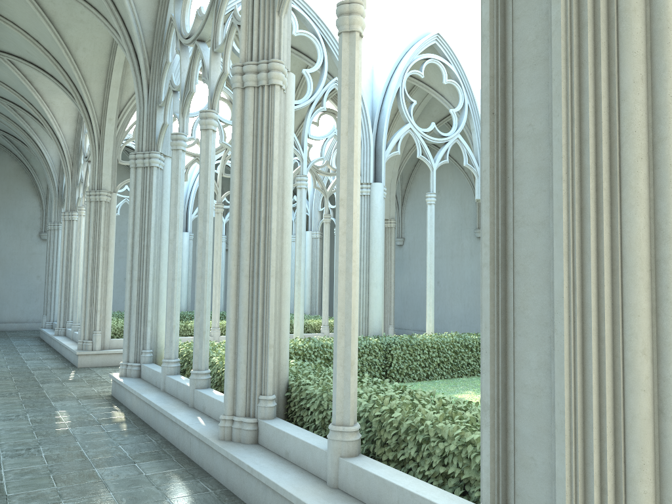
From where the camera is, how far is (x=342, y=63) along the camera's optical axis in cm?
453

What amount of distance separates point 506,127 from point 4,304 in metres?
25.4

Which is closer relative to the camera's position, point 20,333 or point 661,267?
point 661,267

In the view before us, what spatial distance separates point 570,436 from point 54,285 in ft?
68.7

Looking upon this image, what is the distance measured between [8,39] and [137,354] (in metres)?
9.29

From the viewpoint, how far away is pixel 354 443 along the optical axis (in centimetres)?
429

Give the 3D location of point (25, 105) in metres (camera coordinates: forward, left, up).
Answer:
(17.24, 9.19, 4.35)

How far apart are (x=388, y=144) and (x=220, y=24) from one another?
5.82 metres

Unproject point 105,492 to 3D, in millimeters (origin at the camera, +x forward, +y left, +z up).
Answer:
(5122, 2030, -2117)

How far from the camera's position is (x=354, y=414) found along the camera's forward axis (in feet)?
14.5

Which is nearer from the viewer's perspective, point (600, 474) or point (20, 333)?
point (600, 474)

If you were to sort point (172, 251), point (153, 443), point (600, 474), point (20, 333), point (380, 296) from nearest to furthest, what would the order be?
point (600, 474)
point (153, 443)
point (172, 251)
point (380, 296)
point (20, 333)

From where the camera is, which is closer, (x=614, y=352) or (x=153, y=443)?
(x=614, y=352)

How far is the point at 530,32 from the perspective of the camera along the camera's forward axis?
8.97 feet

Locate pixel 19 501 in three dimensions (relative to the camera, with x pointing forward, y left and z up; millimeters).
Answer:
(4871, 2650, -2090)

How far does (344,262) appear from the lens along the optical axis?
14.5 feet

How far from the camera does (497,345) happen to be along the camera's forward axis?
2746 millimetres

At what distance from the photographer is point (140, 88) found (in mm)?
9869

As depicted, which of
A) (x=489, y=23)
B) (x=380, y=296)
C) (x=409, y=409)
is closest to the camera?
(x=489, y=23)

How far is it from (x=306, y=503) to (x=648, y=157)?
3009 millimetres

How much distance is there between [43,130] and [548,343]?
62.0 ft

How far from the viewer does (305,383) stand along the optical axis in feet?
19.1

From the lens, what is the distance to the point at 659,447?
7.67 ft
